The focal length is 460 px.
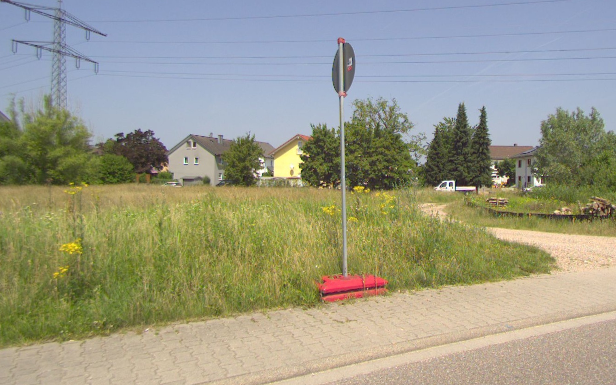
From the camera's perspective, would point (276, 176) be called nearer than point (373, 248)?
No

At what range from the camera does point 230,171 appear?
6643cm

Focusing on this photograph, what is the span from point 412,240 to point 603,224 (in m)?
7.82

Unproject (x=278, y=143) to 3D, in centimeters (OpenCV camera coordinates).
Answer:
(-504, -838, 8037)

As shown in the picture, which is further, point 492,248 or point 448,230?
point 448,230

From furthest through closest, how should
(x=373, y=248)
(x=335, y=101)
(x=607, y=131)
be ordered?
(x=607, y=131) > (x=373, y=248) > (x=335, y=101)

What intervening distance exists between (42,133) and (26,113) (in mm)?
3741

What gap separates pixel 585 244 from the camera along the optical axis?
8.45m

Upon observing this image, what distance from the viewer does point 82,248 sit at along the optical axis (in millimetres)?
5348

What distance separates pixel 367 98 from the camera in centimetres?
7770

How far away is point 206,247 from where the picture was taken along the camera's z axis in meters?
6.15

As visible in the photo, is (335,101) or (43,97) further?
(43,97)

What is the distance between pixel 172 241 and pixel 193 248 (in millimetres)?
494

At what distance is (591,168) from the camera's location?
32.6 meters

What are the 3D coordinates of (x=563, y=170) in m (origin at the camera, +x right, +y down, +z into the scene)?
(23.58, -1.93, 39.69)

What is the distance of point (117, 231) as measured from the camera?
20.5 ft

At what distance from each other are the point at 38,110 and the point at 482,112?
2333 inches

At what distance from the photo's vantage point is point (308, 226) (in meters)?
6.53

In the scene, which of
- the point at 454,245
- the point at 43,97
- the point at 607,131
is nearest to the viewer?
the point at 454,245

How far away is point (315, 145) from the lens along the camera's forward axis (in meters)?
56.7

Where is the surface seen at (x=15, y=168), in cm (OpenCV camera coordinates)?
(-3193, -264, 5392)

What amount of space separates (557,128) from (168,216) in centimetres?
4234

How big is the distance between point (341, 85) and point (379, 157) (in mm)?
48826
